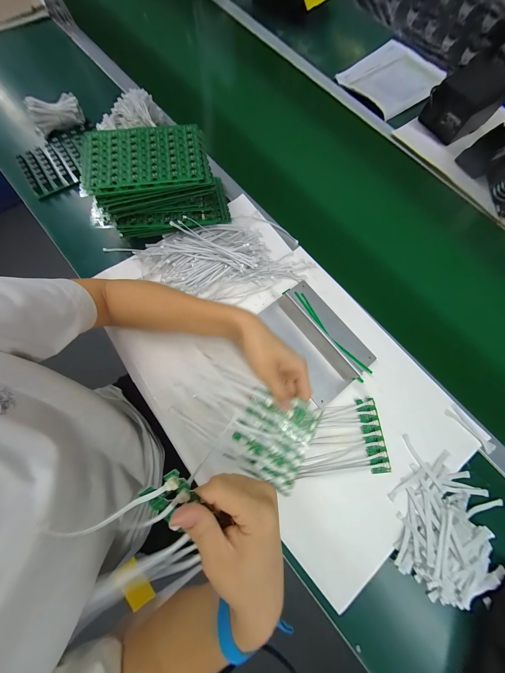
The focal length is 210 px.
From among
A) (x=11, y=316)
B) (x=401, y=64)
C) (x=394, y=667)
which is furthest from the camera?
(x=401, y=64)

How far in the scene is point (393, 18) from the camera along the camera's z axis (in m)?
1.294

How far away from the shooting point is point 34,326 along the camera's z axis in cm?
24.9

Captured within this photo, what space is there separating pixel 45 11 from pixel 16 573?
129.4 cm

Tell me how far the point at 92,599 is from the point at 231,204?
588 millimetres

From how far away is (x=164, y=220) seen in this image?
401mm

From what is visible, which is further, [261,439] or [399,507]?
[399,507]

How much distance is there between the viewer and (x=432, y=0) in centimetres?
116.5

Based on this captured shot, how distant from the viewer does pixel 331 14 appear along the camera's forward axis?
63.0 cm

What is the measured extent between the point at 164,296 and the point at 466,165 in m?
0.786

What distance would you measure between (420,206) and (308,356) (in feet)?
2.071

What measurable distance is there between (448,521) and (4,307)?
63.7 cm

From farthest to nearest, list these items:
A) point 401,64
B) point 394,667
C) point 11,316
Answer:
point 401,64 → point 394,667 → point 11,316

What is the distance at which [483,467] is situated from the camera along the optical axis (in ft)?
1.165

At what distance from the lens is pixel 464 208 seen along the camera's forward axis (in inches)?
22.47

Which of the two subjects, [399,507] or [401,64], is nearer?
[399,507]

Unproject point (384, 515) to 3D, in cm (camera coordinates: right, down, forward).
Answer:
(20.8, 28.4, 33.7)

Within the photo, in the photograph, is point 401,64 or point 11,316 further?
point 401,64

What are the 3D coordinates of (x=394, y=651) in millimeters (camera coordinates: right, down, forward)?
(200, 445, 301)

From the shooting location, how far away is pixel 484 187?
52.8 cm

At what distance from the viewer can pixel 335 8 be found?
62.3 cm

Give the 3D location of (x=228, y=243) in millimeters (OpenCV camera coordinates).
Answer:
(-49, -187, 428)

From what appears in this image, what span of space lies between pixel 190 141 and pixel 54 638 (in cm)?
62.1
